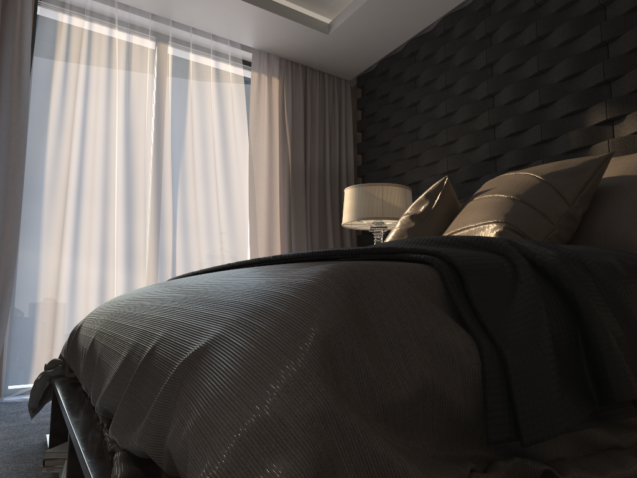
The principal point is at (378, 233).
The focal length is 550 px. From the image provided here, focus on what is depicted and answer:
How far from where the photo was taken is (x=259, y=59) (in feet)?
14.2

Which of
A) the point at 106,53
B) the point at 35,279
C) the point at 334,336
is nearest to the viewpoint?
the point at 334,336

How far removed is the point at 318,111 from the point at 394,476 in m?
4.30

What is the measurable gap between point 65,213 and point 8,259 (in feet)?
1.39

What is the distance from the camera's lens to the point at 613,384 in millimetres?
717

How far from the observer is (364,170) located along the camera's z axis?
4.61 metres

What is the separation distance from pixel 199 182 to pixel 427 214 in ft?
7.68

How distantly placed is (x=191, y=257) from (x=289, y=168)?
3.39 feet

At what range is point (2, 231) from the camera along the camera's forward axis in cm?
299

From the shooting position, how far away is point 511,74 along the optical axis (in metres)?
3.27

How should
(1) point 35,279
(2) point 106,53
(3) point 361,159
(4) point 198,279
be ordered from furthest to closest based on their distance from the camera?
(3) point 361,159 → (2) point 106,53 → (1) point 35,279 → (4) point 198,279

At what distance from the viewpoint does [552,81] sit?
300 cm

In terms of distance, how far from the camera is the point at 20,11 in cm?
322

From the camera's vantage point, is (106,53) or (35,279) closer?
(35,279)

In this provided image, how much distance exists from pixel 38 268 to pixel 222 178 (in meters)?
1.34

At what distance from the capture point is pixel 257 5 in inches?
145

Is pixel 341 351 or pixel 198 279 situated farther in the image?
pixel 198 279

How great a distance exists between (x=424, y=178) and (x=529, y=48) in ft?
3.77

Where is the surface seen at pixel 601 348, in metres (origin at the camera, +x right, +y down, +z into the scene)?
(0.30, 0.15, 0.74)

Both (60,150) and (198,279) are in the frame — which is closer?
(198,279)

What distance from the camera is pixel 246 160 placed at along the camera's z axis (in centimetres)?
417

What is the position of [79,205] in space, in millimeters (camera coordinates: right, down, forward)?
(-1828, -174, 3349)

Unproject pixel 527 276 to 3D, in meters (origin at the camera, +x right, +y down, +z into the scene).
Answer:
(0.21, 0.06, 0.76)
